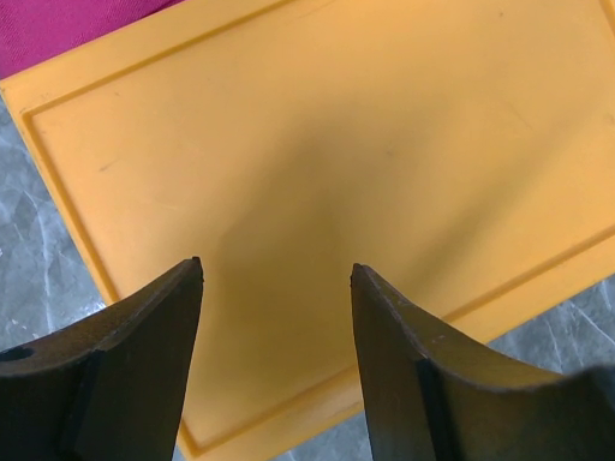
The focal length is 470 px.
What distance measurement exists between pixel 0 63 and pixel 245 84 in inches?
7.67

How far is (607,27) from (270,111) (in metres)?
0.138

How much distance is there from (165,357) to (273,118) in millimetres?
96

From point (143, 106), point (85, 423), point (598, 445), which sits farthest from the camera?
point (143, 106)

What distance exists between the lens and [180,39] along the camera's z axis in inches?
6.45

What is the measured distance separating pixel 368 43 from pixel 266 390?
13.4cm

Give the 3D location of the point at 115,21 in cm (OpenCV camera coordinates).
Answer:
(-11.2, -12.2, 26.6)

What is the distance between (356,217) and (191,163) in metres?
0.063

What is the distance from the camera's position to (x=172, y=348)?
4.51 inches

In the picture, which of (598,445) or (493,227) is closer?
(598,445)

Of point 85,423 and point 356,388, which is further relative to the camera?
point 356,388

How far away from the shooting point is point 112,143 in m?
0.165

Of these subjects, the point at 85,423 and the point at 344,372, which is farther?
the point at 344,372

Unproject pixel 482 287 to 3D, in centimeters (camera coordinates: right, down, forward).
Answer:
(6.7, 2.2, 18.2)

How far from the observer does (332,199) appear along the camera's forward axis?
175mm

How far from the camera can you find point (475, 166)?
7.12 inches

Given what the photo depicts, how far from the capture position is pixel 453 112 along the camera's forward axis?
0.179 metres

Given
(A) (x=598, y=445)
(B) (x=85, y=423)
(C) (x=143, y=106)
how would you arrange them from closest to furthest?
(A) (x=598, y=445) → (B) (x=85, y=423) → (C) (x=143, y=106)

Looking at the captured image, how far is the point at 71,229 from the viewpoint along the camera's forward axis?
16.4 centimetres

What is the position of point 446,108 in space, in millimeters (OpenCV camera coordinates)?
(53, -46, 179)

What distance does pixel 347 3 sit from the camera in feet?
0.564

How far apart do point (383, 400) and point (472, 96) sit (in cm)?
12.7

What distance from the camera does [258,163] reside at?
0.171 meters
